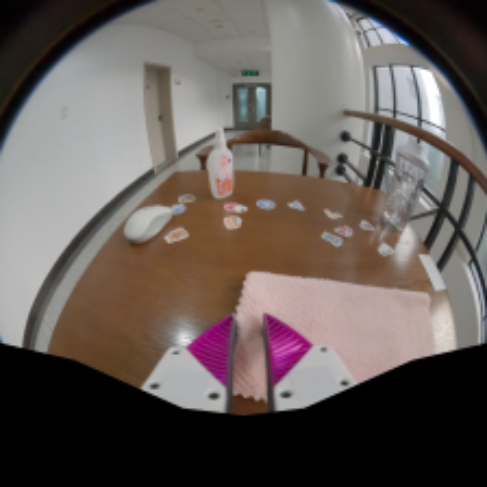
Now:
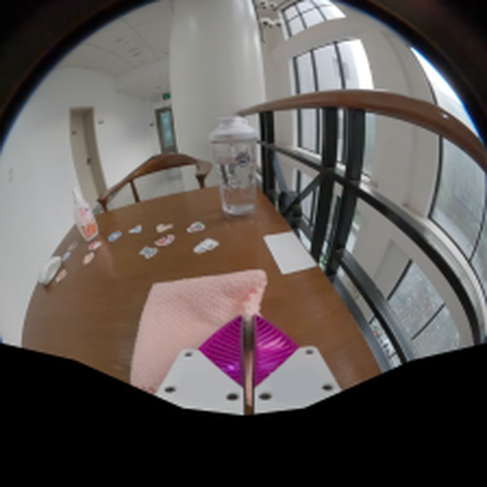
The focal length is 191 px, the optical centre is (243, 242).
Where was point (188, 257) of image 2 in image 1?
[376, 257]
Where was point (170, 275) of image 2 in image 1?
[370, 272]
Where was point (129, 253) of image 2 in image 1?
[304, 233]
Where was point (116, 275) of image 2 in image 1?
[300, 258]
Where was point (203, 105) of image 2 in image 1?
[309, 92]
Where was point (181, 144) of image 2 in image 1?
[278, 123]
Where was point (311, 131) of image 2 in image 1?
hidden
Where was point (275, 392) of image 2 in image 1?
on the gripper
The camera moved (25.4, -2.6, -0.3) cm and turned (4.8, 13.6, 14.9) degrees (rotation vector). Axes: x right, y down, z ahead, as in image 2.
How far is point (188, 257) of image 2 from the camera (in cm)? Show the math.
Same point in image 1: (376, 257)
Lens distortion: too large to triangulate
Depth by eye ≈ 31.3 cm
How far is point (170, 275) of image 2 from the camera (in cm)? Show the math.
Same point in image 1: (370, 272)
Lens distortion: too large to triangulate
Depth by eye ≈ 28.0 cm
